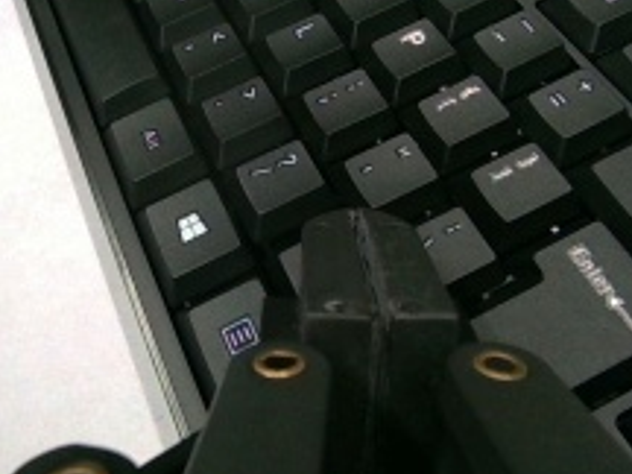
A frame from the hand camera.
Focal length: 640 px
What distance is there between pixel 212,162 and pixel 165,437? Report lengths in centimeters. 6
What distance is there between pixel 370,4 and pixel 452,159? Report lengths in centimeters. 4
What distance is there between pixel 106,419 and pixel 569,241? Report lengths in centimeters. 9
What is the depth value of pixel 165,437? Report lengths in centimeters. 12
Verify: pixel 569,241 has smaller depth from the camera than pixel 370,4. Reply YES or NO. YES.
